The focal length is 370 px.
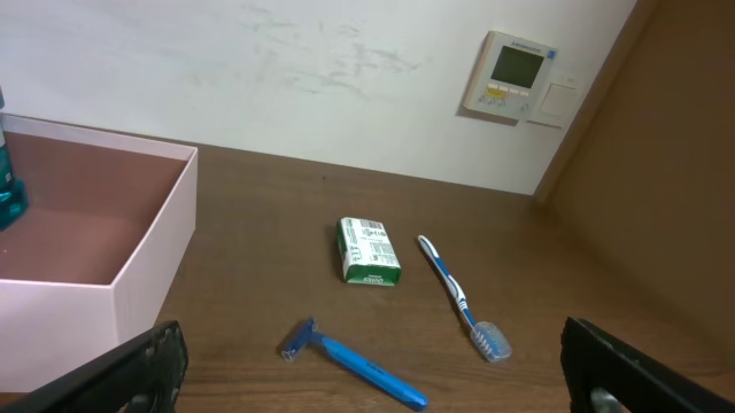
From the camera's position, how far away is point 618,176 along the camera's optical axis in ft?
2.038

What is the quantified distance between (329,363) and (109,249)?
0.225 m

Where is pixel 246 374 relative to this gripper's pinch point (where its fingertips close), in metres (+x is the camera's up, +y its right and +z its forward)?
(-0.088, -0.085, 0.173)

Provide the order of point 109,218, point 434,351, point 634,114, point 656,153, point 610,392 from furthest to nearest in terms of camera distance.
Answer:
point 634,114
point 656,153
point 109,218
point 434,351
point 610,392

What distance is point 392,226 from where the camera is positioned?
0.512 m

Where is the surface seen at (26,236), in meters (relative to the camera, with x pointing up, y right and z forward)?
(-0.028, -0.296, 0.324)

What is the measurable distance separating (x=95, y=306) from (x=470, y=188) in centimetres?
63.3

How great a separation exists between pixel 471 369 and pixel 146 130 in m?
0.546

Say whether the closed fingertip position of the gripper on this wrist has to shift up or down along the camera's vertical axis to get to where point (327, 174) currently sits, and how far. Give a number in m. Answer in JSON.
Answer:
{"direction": "up", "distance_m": 0.083}

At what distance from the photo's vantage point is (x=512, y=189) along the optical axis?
759 mm

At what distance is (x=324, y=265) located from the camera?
399mm

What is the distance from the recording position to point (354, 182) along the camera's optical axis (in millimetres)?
601

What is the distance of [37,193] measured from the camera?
347 mm

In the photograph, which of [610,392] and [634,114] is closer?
[610,392]

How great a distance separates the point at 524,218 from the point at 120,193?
1.969ft

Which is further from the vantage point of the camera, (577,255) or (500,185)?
(500,185)

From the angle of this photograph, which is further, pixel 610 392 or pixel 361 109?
pixel 361 109

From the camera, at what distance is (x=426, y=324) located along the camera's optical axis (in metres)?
0.362

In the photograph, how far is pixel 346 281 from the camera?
0.385 meters

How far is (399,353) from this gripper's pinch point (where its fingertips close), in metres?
0.247

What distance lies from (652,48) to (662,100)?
0.309ft

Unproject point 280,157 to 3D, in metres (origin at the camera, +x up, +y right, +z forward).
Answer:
(0.078, -0.137, 0.612)

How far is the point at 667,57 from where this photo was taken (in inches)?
22.43

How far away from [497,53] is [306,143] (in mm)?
337

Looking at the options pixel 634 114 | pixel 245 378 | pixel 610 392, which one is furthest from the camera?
pixel 634 114

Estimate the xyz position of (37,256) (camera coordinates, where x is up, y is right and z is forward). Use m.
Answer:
(-0.043, -0.274, 0.309)

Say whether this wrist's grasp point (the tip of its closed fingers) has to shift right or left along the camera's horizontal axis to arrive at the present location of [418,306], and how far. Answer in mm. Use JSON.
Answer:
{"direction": "right", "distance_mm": 56}
